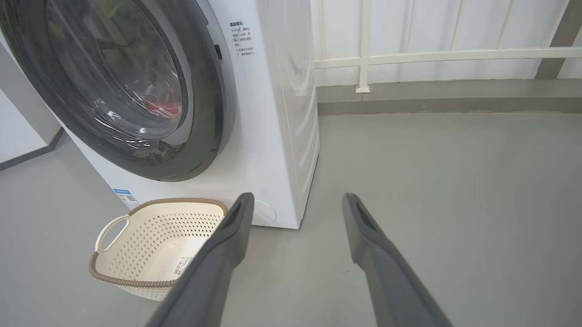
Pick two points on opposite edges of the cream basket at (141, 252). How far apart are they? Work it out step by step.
Real span ≈ 22.6 cm
Edge pixels: (117, 285), (182, 198)
Apparent span = √((182 − 117)² + (285 − 198)²) = 109 px
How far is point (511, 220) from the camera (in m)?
0.511
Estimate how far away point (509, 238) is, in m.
0.476
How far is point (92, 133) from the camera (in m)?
0.485
